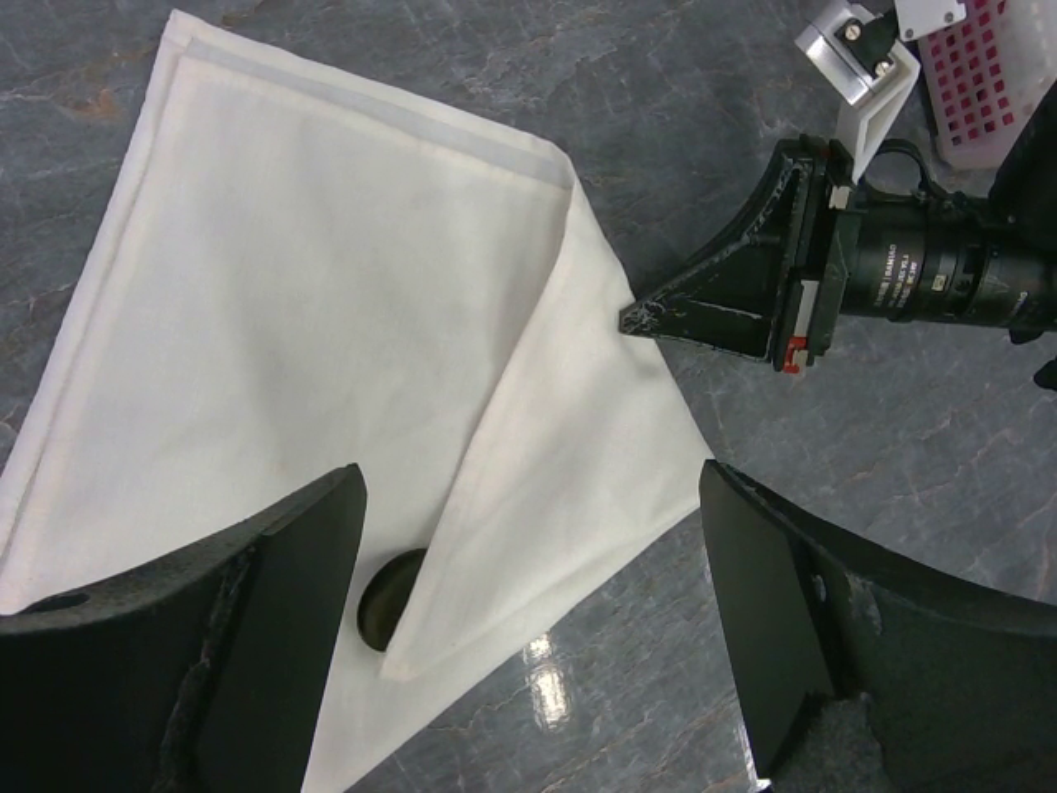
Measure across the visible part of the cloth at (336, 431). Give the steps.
Real span ≈ 28.9 cm
Endpoints: (62, 331), (645, 545)
Span in the image = √((645 − 62)² + (545 − 331)²) = 621 px
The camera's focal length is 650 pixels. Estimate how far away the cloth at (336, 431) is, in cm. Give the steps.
Depth = focal length × real span ÷ span in the image = 650 × 28.9 ÷ 621 = 30.2 cm
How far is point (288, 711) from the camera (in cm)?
10.5
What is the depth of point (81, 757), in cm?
6.1
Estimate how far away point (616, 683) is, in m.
0.36
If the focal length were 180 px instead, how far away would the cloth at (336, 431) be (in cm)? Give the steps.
Depth = focal length × real span ÷ span in the image = 180 × 28.9 ÷ 621 = 8.4 cm
